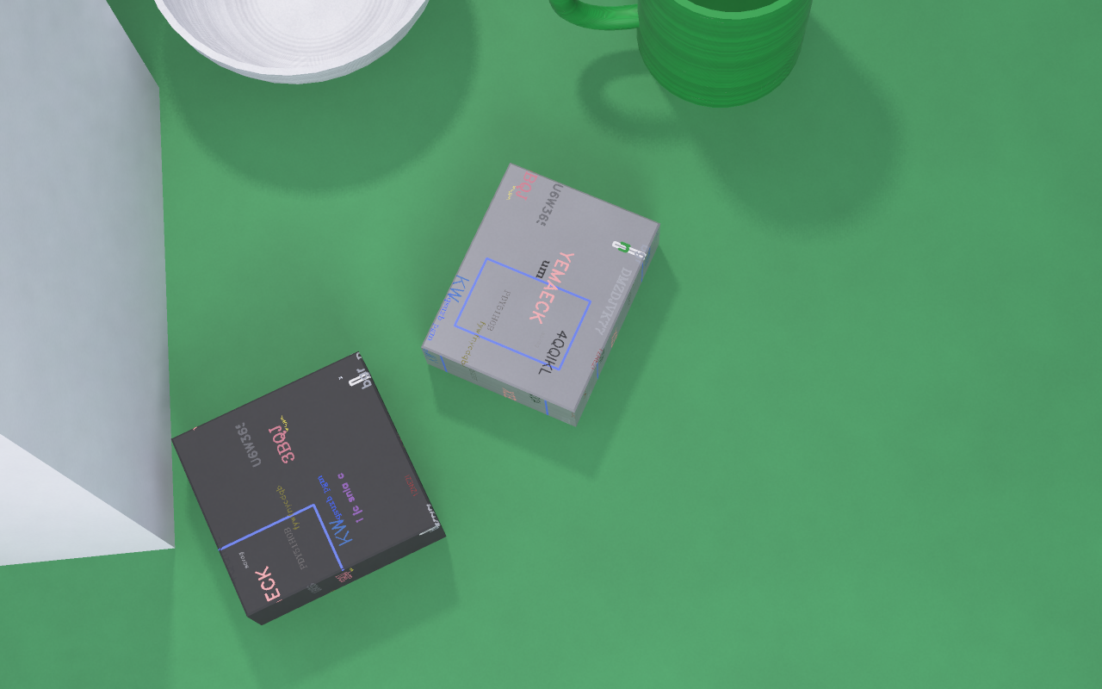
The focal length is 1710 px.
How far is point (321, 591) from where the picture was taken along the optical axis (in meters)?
0.663

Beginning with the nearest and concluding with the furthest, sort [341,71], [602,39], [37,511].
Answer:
[37,511] → [341,71] → [602,39]

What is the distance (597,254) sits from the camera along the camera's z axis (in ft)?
2.232

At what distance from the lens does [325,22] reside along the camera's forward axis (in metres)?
0.737

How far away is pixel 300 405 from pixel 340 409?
1.6cm

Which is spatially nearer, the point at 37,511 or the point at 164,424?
the point at 37,511

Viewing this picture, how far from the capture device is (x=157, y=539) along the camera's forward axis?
2.164 ft

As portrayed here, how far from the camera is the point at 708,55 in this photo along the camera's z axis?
26.68 inches

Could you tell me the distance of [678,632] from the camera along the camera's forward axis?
0.664 m

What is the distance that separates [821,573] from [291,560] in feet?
0.673

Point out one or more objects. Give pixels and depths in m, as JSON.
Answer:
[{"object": "box", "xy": [541, 294], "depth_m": 0.677}]

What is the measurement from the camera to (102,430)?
593mm

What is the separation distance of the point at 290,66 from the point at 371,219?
74 millimetres

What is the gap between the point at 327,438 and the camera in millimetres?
660

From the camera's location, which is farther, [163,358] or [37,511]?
[163,358]

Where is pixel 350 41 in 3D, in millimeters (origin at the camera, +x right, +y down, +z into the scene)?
(-86, -130, 733)

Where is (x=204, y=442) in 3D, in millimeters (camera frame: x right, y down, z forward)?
(-134, 38, 661)

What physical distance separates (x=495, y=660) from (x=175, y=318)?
0.194 metres
